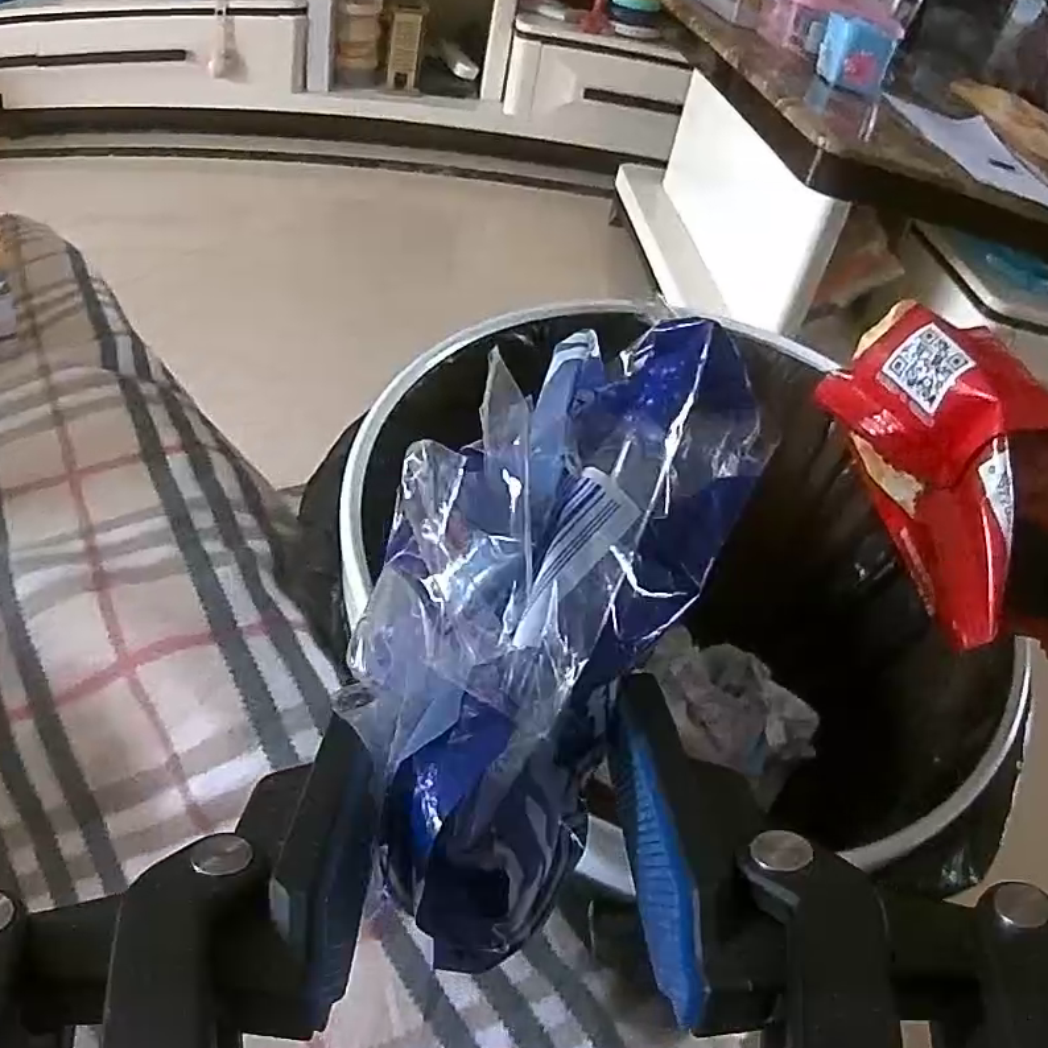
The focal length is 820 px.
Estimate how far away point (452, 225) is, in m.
1.377
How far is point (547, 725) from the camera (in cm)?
9.6
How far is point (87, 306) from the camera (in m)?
0.280
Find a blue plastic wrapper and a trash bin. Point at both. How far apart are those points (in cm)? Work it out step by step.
Blue plastic wrapper: at (543, 551), depth ≈ 10.7 cm
Trash bin: at (910, 778), depth ≈ 20.5 cm
Gap in the image plane ≈ 13.5 cm
Depth gap = 20.5 - 10.7 = 9.8 cm
Distance = √(gap in the image plane² + depth gap²) = √(13.5² + 9.8²) = 16.7 cm
